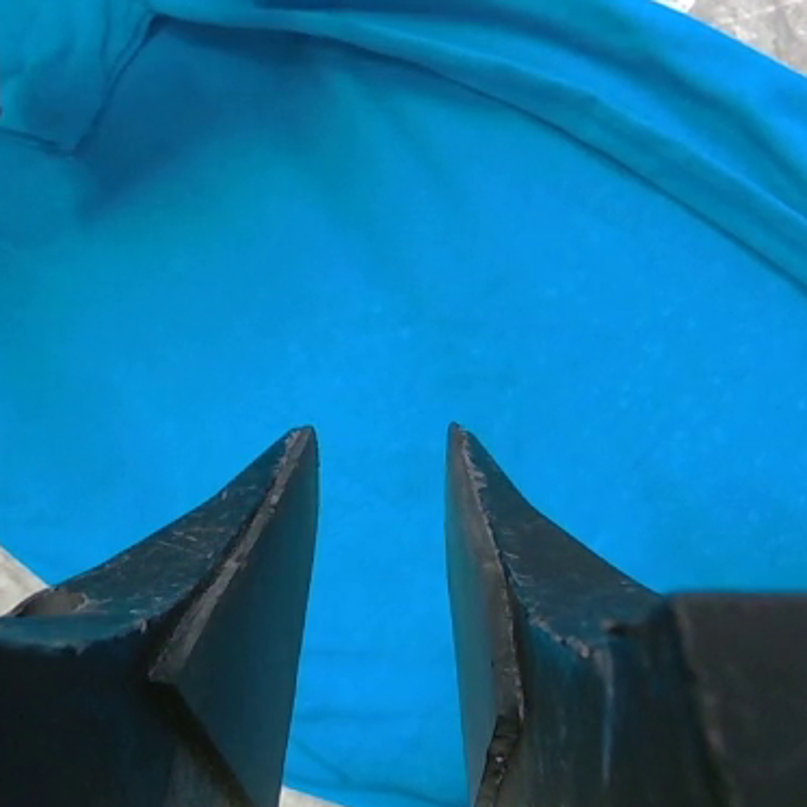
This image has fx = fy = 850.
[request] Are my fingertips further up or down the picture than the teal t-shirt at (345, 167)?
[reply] down
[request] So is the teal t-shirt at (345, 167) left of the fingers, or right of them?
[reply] left
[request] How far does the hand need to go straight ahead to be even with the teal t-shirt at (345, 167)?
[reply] 20.4 cm
